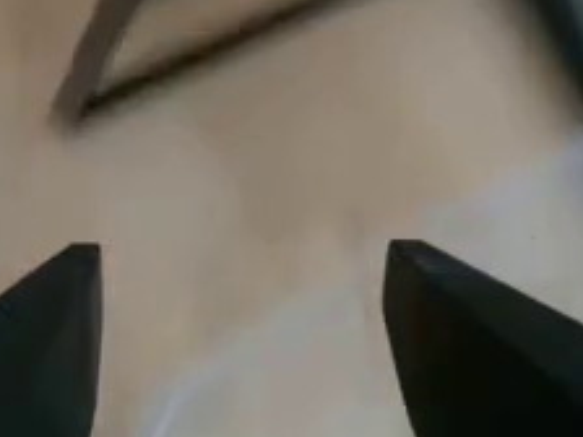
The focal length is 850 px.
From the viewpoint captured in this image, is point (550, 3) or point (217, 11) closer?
point (217, 11)

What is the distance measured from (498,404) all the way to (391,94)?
264 mm

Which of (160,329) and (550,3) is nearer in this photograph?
(160,329)

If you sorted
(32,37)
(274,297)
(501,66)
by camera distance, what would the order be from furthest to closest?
(501,66)
(274,297)
(32,37)

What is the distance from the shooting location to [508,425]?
0.08 m

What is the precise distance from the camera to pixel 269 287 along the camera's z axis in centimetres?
31.2

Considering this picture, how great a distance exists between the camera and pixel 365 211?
0.33 metres

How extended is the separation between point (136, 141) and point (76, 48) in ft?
0.13

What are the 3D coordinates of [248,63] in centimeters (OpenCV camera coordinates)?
(-1.7, -5.8, 31.6)

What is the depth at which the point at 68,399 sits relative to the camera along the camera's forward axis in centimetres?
8.5

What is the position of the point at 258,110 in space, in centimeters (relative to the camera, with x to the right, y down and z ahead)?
(-1.3, -4.0, 31.6)

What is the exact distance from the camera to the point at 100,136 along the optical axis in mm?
293

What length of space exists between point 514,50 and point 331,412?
0.16 metres

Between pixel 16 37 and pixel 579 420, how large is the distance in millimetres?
256

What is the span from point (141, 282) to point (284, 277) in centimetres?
5.3

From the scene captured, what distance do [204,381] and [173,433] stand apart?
0.02 meters

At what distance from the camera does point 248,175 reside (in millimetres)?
313

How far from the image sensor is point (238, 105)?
313mm

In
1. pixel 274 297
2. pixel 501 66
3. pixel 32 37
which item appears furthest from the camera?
pixel 501 66

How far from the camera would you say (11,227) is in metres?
0.28

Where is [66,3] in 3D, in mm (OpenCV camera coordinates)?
(-81, -77, 291)

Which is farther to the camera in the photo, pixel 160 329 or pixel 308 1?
pixel 308 1

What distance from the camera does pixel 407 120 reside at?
1.114 ft
